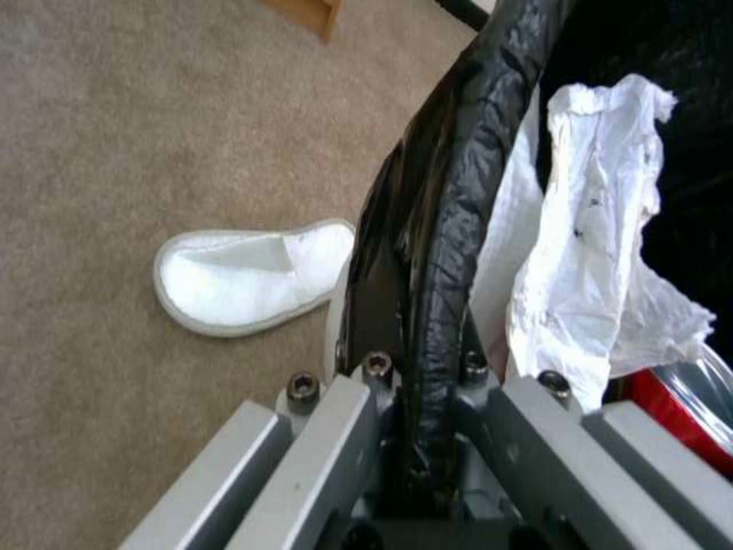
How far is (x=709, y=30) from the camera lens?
13.2cm

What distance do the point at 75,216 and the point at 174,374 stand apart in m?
0.17

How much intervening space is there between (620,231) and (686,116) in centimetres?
6.4

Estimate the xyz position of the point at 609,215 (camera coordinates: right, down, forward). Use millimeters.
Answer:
(80, -14, 120)

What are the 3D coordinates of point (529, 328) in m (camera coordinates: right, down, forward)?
(0.055, 0.014, 0.125)

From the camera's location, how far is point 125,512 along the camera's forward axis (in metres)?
0.32

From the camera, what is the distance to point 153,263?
0.42 m

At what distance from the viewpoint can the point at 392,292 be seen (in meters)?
0.11

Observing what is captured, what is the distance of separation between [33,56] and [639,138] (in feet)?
2.04

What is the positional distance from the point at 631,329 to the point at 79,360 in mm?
431

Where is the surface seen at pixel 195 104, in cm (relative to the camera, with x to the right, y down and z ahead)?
(-24.7, -18.5, 53.7)

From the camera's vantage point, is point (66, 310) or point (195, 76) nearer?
point (66, 310)

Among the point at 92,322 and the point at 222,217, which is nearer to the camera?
the point at 92,322

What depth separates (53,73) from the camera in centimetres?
45.7

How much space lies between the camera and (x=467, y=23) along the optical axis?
108.0 centimetres

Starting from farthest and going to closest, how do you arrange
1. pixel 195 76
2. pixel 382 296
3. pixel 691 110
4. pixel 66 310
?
pixel 195 76 → pixel 66 310 → pixel 691 110 → pixel 382 296

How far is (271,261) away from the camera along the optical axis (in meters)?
0.44

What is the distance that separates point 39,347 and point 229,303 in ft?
0.56

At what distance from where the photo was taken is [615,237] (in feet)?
0.40

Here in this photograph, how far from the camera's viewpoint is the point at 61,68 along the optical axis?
464mm

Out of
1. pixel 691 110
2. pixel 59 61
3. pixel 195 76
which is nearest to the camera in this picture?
pixel 691 110

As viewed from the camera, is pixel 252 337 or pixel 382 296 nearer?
pixel 382 296

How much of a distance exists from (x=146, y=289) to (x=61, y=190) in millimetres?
125
